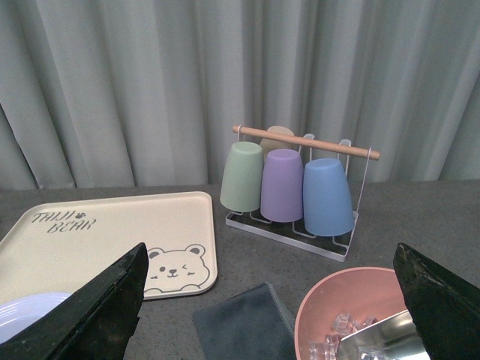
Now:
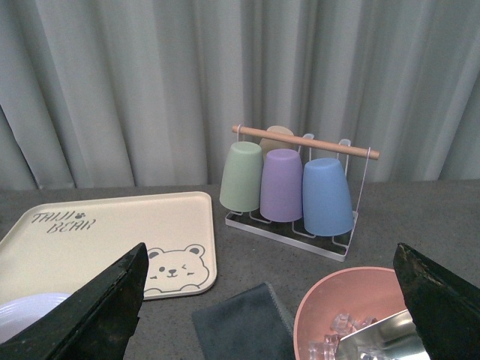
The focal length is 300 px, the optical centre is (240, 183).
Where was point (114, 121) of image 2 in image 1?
[114, 121]
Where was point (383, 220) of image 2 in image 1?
[383, 221]
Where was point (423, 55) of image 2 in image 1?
[423, 55]
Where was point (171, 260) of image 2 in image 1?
[171, 260]
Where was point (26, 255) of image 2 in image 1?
[27, 255]
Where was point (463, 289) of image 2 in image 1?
on the gripper
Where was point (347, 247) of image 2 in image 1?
[348, 247]
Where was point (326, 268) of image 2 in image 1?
[327, 269]
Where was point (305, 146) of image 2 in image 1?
[306, 146]
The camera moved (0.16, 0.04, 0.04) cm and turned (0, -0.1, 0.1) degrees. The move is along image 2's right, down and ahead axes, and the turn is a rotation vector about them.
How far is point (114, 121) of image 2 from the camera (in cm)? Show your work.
In image 1: (114, 121)
Lens distortion: small
With the camera's turn undone = (114, 121) rotated by (0, 0.1, -0.1) degrees = (115, 121)
Parallax in x = 115 − 114 = 1 px, too small to triangulate
Depth by eye ≈ 63.3 cm
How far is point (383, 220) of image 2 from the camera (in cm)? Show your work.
In image 1: (383, 221)
Lens distortion: small
With the camera's turn undone = (383, 221) rotated by (0, 0.1, -0.1) degrees = (384, 221)
Parallax in x = 384 − 383 = 1 px, too small to triangulate
Depth by eye ≈ 59.0 cm
